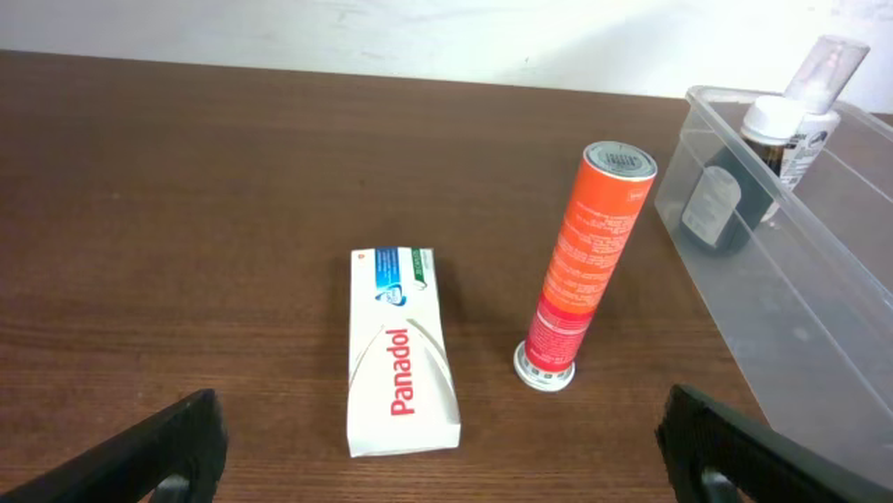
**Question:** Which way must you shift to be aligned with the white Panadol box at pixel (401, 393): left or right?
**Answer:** left

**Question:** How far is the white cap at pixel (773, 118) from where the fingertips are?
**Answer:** approx. 35.3 cm

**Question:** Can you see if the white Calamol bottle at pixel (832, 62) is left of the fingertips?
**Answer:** no

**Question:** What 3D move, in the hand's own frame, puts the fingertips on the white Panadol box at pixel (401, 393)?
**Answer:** left: 2.1 cm, down: 7.9 cm, forward: 9.0 cm

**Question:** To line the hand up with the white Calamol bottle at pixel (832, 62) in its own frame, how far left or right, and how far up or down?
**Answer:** right: 25.8 cm, up: 5.4 cm

